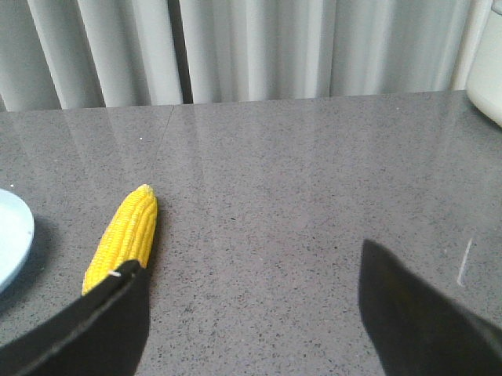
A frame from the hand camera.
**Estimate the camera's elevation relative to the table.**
The camera is at 30.3cm.

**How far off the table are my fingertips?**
The drop is 21.0cm.

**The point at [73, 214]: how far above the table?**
It's 0.0cm up.

